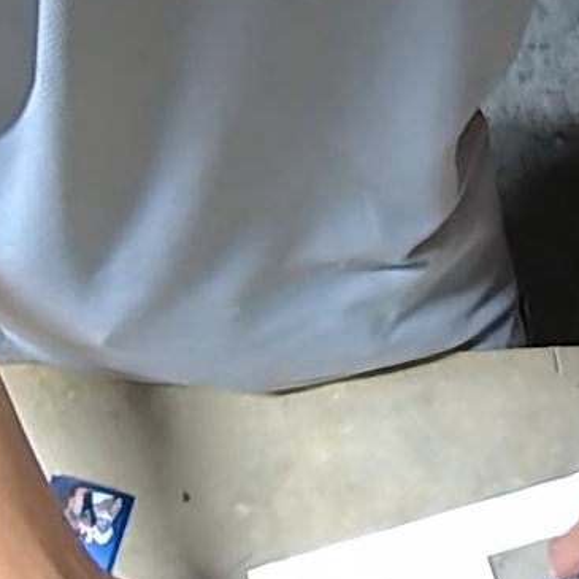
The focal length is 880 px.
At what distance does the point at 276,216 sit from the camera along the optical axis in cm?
36.5

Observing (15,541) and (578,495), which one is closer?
(15,541)

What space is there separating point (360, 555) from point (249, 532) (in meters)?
0.066

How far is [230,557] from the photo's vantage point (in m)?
0.509

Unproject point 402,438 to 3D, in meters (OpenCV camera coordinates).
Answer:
(0.067, 0.089, 0.520)

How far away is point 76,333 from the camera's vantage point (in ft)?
1.418

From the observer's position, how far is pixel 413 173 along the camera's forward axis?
1.176 ft

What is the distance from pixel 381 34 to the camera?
279 mm

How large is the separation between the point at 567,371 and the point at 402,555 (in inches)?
5.87

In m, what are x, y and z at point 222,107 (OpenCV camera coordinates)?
(-0.021, -0.059, 0.292)

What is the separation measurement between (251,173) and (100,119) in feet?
0.227

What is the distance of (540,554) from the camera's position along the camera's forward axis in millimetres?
497

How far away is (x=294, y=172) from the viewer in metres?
0.338

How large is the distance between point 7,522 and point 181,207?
0.159 meters

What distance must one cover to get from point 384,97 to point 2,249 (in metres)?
0.186

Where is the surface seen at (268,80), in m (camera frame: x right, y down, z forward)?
(-0.006, -0.067, 0.287)

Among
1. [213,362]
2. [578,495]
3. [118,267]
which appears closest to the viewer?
[118,267]

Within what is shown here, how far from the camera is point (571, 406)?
0.519 meters

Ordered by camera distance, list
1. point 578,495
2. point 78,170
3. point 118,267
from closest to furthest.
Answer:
point 78,170 < point 118,267 < point 578,495

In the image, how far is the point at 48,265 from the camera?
14.96 inches

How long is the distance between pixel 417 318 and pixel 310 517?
0.433 feet

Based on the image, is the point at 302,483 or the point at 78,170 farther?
the point at 302,483

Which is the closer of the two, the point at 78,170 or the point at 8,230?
the point at 78,170
